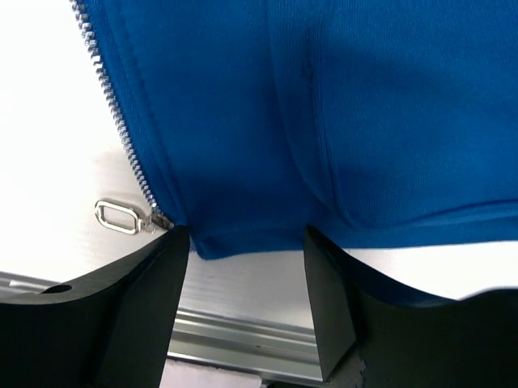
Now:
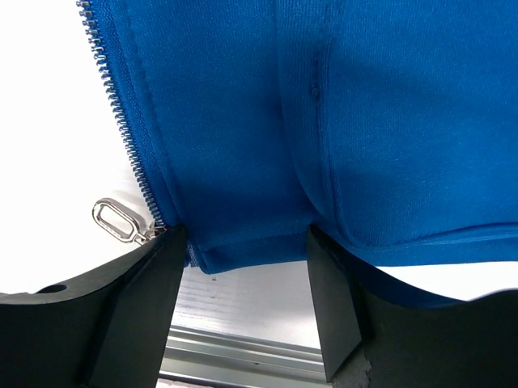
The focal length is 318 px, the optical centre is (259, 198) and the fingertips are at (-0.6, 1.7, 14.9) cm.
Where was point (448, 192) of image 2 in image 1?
[448, 171]
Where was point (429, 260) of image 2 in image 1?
[430, 241]
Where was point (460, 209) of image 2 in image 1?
[461, 186]
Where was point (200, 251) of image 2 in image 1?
[198, 240]
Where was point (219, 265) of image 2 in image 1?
[217, 252]
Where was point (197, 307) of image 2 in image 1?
[200, 290]
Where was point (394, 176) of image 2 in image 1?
[392, 157]
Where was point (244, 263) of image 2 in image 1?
[243, 250]
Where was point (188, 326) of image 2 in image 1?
[191, 309]
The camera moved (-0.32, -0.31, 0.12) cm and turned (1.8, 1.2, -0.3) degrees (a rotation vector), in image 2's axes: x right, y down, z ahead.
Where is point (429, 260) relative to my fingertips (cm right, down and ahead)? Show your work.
Same point in image 1: (430, 241)
Lens distortion: small
With the camera's turn undone = (430, 241) rotated by (-1.8, -1.2, 0.3) degrees = (422, 252)
Shift in y = 252 − 260 = -8 px, too small to triangulate
Estimated depth ≈ 15.4 cm
Right of the camera = (x − centre x) × depth / focal length = (429 − 259) × 15.4 / 318 = 8.2 cm
Down from the camera = (y − centre y) × depth / focal length = (260 − 198) × 15.4 / 318 = 3.0 cm
Offset = (right, down, depth) − fingertips = (8.2, 3.0, 15.4) − (-0.6, 1.7, 14.9) = (8.8, 1.3, 0.5) cm
Would the fingertips close on that exact spot? no
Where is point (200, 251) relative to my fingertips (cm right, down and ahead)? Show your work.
Same point in image 1: (198, 240)
Lens distortion: small
With the camera's turn undone = (198, 240) rotated by (-1.8, -1.2, 0.3) degrees = (191, 250)
Shift in x = 191 − 200 = -9 px, too small to triangulate
Estimated depth ≈ 15.0 cm
Right of the camera = (x − centre x) × depth / focal length = (200 − 259) × 15.0 / 318 = -2.8 cm
Down from the camera = (y − centre y) × depth / focal length = (251 − 198) × 15.0 / 318 = 2.5 cm
Offset = (right, down, depth) − fingertips = (-2.8, 2.5, 15.0) − (-0.6, 1.7, 14.9) = (-2.2, 0.8, 0.1) cm
Would the fingertips close on that exact spot? maybe
